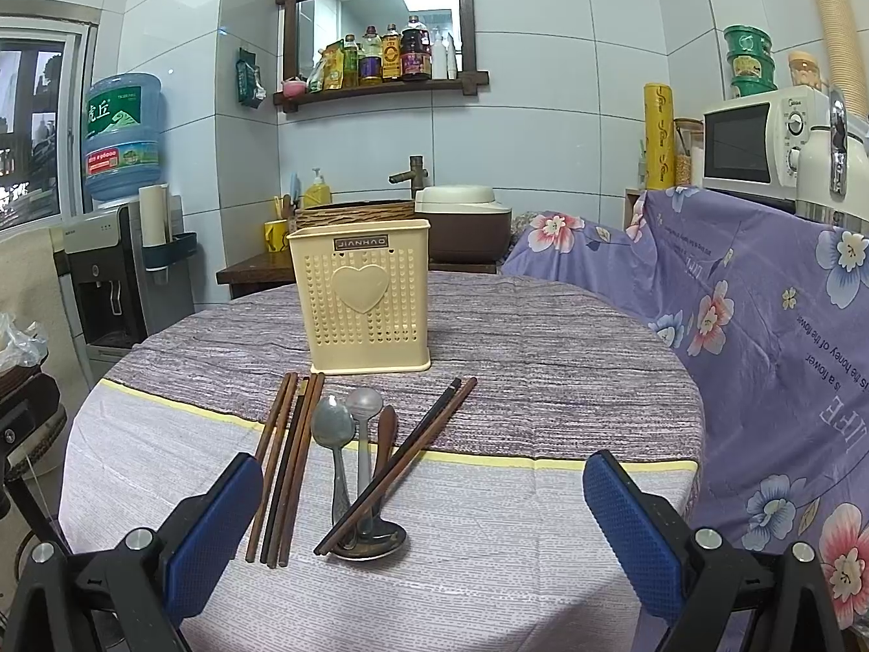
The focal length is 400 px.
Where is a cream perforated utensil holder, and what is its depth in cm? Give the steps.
Location: (361, 293)
Edges: (300, 302), (426, 294)
Apparent size = sqrt((426 - 300)^2 + (302 - 294)^2) = 126 px
Real size: about 13.0 cm
Distance = focal length * real size / apparent size = 400 * 13.0 / 126 = 41.3 cm
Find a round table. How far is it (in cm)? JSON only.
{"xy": [421, 571], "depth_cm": 19.8}
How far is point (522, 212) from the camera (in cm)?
131.5
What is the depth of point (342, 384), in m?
0.405
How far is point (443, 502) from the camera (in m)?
0.250
